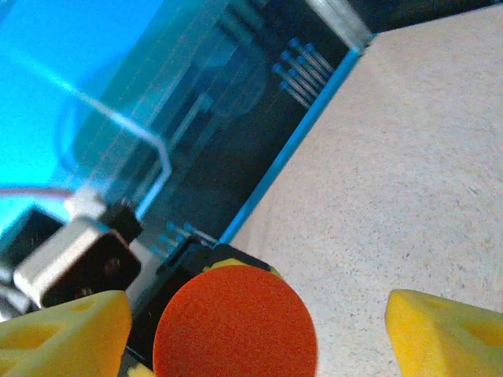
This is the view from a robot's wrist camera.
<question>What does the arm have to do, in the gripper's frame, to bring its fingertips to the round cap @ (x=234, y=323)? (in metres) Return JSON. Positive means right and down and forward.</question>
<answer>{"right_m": -0.007, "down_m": 0.002, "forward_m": -0.005}</answer>
